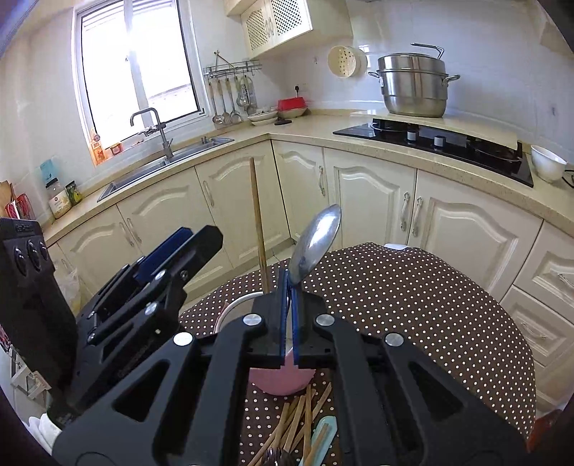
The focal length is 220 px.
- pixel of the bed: no bed visible
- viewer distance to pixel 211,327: 29.7 centimetres
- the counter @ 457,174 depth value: 43.1 centimetres
